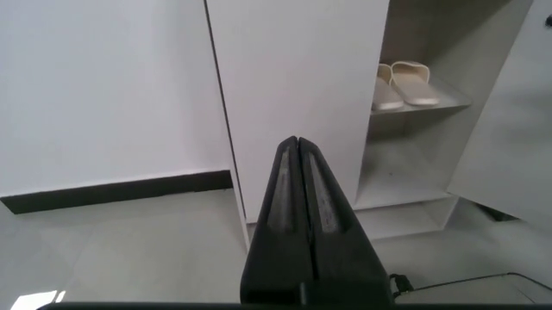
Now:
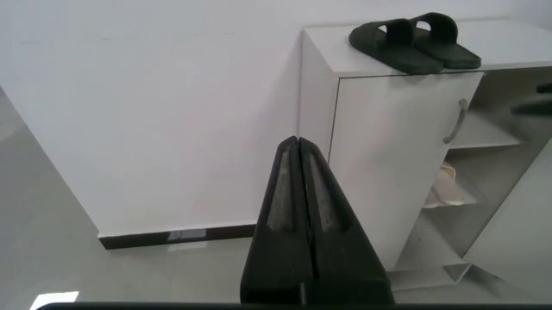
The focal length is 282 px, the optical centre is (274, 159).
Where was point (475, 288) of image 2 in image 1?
[466, 232]
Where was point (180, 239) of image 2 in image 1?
[106, 198]
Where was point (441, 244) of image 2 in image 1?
[418, 178]
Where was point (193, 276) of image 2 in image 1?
[114, 237]
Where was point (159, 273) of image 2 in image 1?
[73, 235]
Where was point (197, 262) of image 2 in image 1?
[122, 220]
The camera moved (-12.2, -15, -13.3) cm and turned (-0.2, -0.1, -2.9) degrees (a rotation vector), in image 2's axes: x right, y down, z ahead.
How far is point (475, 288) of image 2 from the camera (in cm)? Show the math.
Match in image 1: (466, 232)
Lens distortion: small
Without the rotation = (466, 232) rotated by (0.2, 0.1, 2.9) degrees = (463, 241)
Parallax in y = 241 - 288 = -47 px
Pixels from centre = 241 - 159 = 82 px
Depth = (focal length * move down - pixels from centre * move ahead) / parallax = (282 * (-15) - 82 * (-13.3)) / (-47) = (-4230 - (-1090.6)) / (-47) = -3139.4 / (-47) = 66.8 cm
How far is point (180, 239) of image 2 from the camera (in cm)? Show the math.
Match in image 1: (106, 198)
Lens distortion: small
Without the rotation = (106, 198) rotated by (0.2, 0.1, 2.9) degrees = (105, 188)
Parallax in x = 105 - 180 = -75 px
Pixels from centre = 105 - 274 = -169 px
Depth = (focal length * move right - pixels from centre * move ahead) / parallax = (282 * (-12.2) - (-169) * (-13.3)) / (-75) = (-3440.4 - 2247.7) / (-75) = -5688.1 / (-75) = 75.8 cm
